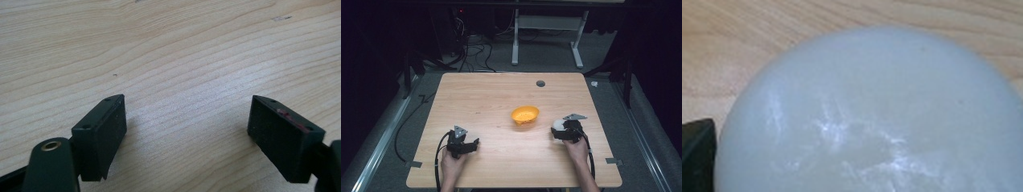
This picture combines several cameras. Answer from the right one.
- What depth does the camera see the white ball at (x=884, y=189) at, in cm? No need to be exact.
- 7 cm.
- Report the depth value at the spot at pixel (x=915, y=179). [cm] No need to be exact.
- 7 cm.
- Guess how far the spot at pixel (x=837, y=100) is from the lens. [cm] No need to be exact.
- 8 cm.
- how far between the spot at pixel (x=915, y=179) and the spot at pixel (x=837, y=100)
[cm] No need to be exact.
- 2 cm.
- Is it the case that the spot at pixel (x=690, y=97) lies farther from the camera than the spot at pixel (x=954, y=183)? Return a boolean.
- True
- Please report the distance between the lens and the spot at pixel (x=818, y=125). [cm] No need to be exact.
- 7 cm.
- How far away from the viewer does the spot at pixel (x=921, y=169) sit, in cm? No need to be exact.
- 7 cm.
